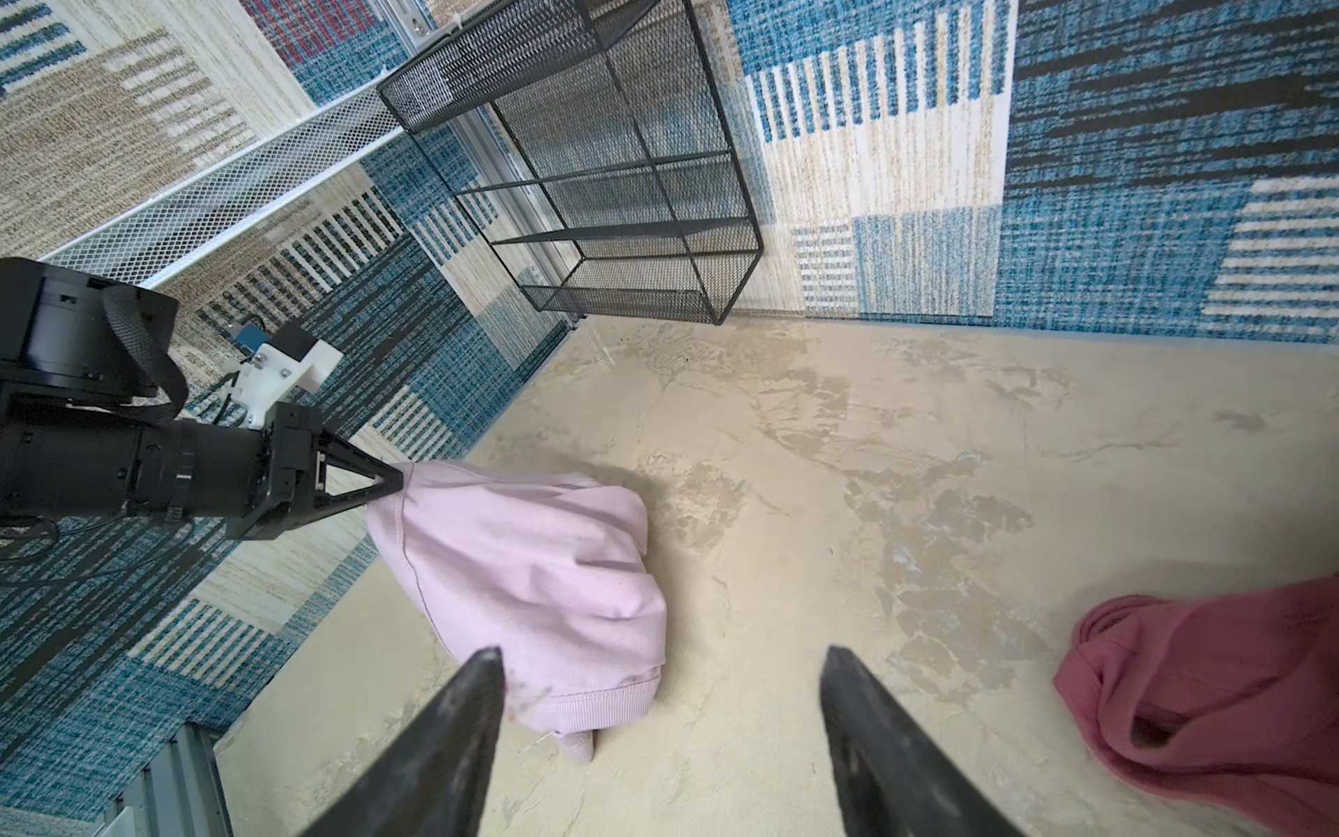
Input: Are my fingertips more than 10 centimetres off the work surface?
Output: yes
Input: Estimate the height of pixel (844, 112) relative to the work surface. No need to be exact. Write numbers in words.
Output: twenty centimetres
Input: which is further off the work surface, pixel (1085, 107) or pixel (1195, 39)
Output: pixel (1195, 39)
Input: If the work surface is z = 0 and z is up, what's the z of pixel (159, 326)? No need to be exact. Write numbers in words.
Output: thirty-three centimetres
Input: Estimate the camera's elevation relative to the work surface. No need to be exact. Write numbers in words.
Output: thirty-six centimetres
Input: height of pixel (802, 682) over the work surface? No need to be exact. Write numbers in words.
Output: zero centimetres
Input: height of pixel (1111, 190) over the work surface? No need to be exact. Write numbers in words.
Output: ten centimetres
